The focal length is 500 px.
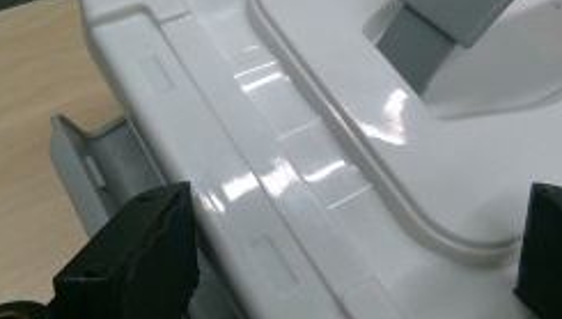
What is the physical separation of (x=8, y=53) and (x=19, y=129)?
0.055 m

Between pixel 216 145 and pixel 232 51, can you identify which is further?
pixel 232 51

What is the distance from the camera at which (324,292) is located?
0.088 meters

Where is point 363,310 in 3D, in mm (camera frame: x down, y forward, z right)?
(27, 86, 15)

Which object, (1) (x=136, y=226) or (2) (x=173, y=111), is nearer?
(1) (x=136, y=226)

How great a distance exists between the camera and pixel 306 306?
86 millimetres

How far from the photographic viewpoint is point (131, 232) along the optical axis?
0.077 m

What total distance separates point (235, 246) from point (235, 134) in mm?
26

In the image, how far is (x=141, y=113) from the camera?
107 mm

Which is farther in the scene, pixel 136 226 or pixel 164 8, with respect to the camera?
pixel 164 8

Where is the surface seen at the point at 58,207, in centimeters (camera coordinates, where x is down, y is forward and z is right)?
(2.3, 24.1, -10.5)

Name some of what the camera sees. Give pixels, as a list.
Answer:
- lid [370,203]

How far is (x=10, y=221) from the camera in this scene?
23.5 cm

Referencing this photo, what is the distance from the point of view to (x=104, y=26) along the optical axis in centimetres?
12.4

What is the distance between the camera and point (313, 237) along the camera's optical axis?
0.308 ft

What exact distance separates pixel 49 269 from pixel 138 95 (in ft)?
0.490

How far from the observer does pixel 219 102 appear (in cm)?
11.3

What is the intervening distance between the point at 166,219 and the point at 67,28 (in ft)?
0.858
